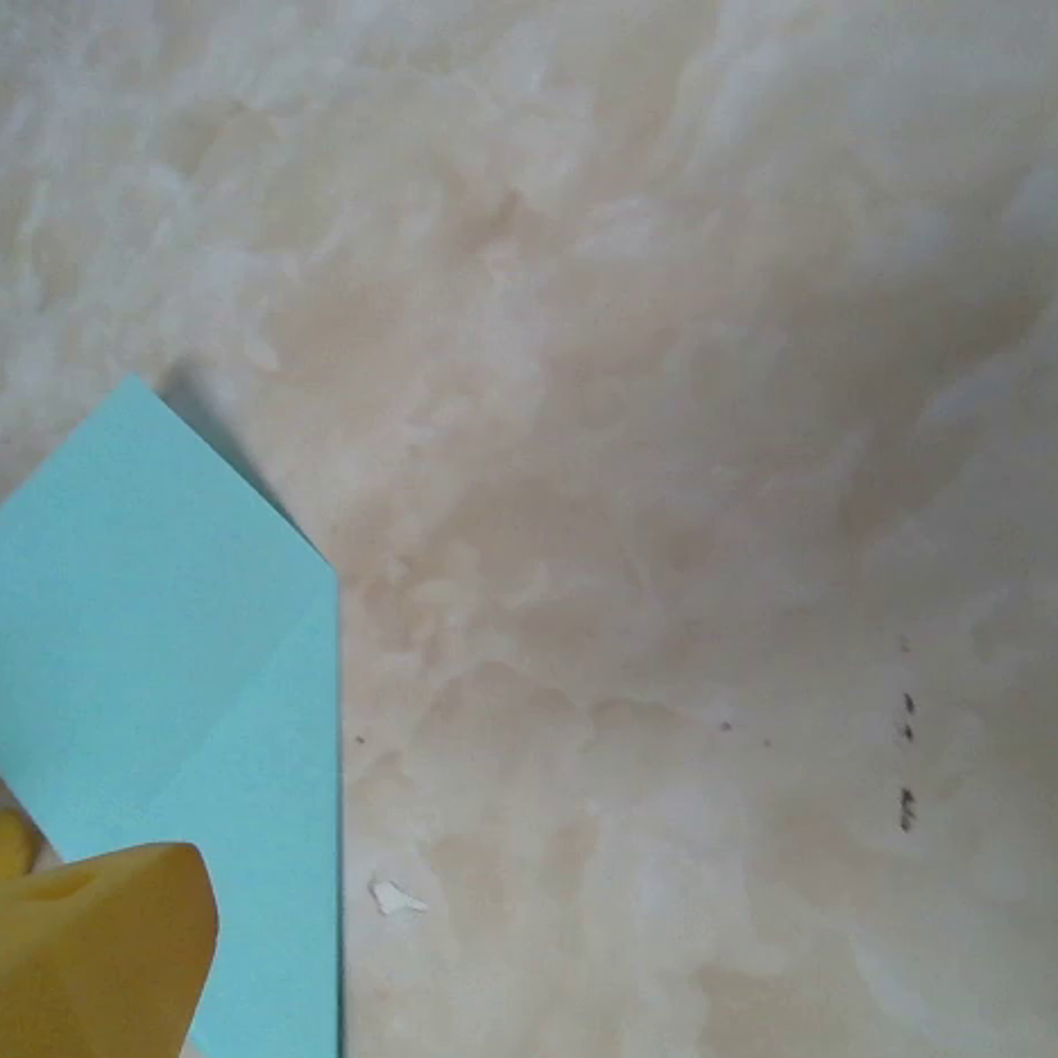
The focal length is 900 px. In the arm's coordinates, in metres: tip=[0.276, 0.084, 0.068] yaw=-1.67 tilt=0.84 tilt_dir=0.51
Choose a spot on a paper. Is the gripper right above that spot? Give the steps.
Paper: at (132, 624)
Spot straight below the gripper: (850, 839)
Error right in the image ≈ -0.183 m
Error up in the image ≈ 0.046 m
Image right, in the arm's axes = (cos(yaw), sin(yaw)) = (cos(-1.67), sin(-1.67)) = (-0.099, -0.995)
Image up, in the arm's axes = (-sin(yaw), cos(yaw)) = (0.995, -0.099)
Move = error right × image right + error up × image up = -0.183 × (-0.099, -0.995) + 0.046 × (0.995, -0.099) = (0.064, 0.178) m
Target = tip + move = (0.276, 0.084) + (0.064, 0.178) = (0.340, 0.262) m
Length of the move = √(0.064² + 0.178²) = 0.189 m
Lined up (within 0.02 m)? 0.189 ≥ 0.02, so no
